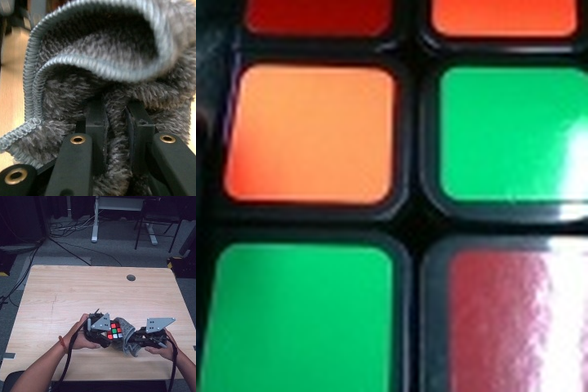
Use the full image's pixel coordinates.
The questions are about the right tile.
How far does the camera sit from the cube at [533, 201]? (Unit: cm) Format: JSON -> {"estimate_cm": 8.4}
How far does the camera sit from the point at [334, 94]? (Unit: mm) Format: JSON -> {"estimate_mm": 91}
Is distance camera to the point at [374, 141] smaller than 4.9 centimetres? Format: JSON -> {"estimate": false}
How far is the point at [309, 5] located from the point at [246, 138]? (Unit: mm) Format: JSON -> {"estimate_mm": 18}
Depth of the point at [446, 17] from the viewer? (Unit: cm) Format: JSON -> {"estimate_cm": 9.4}
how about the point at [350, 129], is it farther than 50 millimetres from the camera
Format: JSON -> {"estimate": true}
